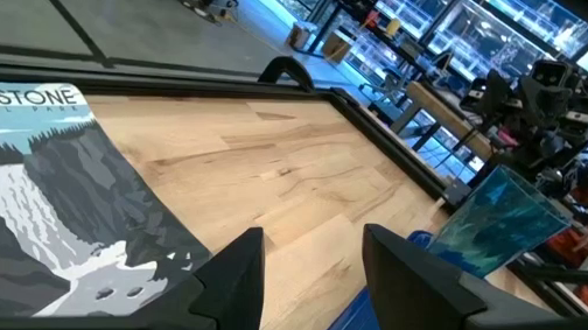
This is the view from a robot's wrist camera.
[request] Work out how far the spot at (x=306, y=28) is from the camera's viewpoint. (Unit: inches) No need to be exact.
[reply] 170 inches
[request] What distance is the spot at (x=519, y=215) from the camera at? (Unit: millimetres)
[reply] 358 millimetres
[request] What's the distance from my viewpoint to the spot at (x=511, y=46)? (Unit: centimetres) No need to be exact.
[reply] 387 centimetres
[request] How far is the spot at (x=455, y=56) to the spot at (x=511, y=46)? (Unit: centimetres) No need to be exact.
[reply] 51 centimetres
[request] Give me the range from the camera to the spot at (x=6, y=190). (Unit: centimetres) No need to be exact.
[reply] 23 centimetres
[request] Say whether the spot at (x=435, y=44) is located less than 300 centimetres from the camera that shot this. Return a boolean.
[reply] False
